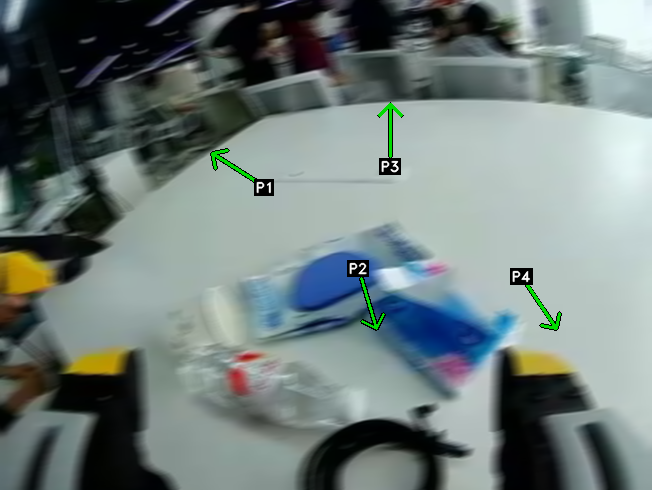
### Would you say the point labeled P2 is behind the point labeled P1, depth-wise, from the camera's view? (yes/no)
no

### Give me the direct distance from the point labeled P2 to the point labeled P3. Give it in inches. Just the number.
39.7

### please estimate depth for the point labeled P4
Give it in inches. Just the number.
10.2

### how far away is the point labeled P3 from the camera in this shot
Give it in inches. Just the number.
42.9

